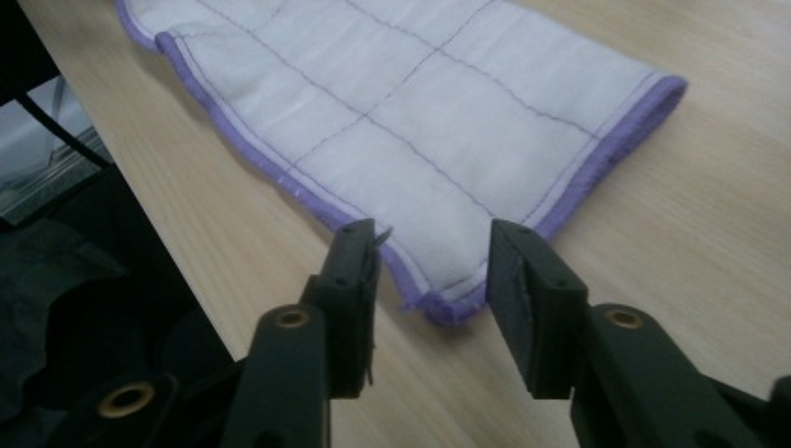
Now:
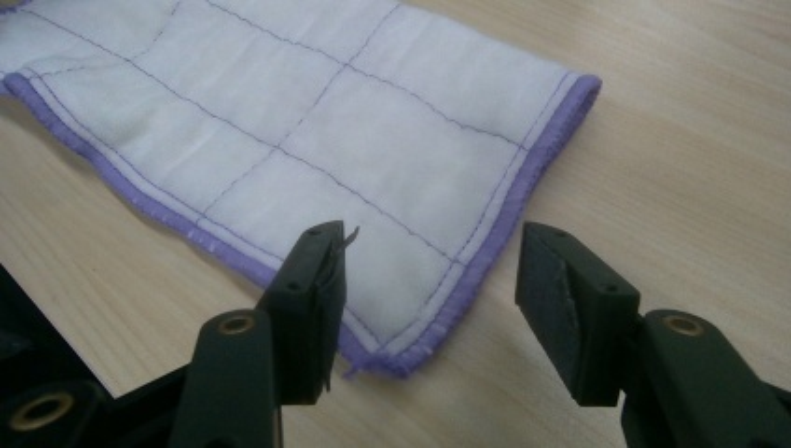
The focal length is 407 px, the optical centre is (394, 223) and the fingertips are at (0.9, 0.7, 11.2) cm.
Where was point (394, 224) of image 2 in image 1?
[461, 193]
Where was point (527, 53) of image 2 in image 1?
[613, 51]
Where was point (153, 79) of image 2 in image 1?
[268, 48]
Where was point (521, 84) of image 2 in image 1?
[603, 79]
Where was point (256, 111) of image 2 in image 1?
[351, 82]
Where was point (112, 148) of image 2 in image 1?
[227, 102]
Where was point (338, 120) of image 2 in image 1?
[423, 97]
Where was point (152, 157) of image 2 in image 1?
[257, 113]
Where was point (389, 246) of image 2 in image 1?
[453, 210]
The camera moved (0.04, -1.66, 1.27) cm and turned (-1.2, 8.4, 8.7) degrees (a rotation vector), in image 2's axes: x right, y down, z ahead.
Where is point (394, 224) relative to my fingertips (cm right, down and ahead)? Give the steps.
Same point in image 1: (461, 193)
Lens distortion: small
Without the rotation = (461, 193) rotated by (1.2, -8.4, -8.7) degrees = (395, 180)
Shift in y = 180 - 224 = -44 px
Pixels from centre = 180 - 223 = -43 px
Depth = (focal length * move down - pixels from centre * move ahead) / shift = (407 * (-1.66) - (-43) * 1.27) / (-44) = (-675.62 - (-54.61)) / (-44) = -621.01 / (-44) = 14.1 cm
Right of the camera = (x - centre x) * depth / focal length = (394 - 394) * 14.1 / 407 = 0.0 cm
Down from the camera = (y - centre y) * depth / focal length = (224 - 223) * 14.1 / 407 = 0.0 cm
Offset = (right, down, depth) - fingertips = (0.0, 0.0, 14.1) - (0.9, 0.7, 11.2) = (-0.9, -0.7, 2.9) cm
Between the fingers? no
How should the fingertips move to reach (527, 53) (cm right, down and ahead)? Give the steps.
Same point in image 1: (613, 51)
Lens distortion: small
Without the rotation = (613, 51) rotated by (1.2, -8.4, -8.7) degrees = (516, 26)
Shift in y = 26 - 53 = -27 px
Pixels from centre = 26 - 223 = -197 px
Depth = (focal length * move down - pixels from centre * move ahead) / shift = (407 * (-1.66) - (-197) * 1.27) / (-27) = (-675.62 - (-250.19)) / (-27) = -425.43 / (-27) = 15.8 cm
Right of the camera = (x - centre x) * depth / focal length = (527 - 394) * 15.8 / 407 = 5.2 cm
Down from the camera = (y - centre y) * depth / focal length = (53 - 223) * 15.8 / 407 = -6.6 cm
Offset = (right, down, depth) - fingertips = (5.2, -6.6, 15.8) - (0.9, 0.7, 11.2) = (4.3, -7.3, 4.6) cm
Between the fingers? no
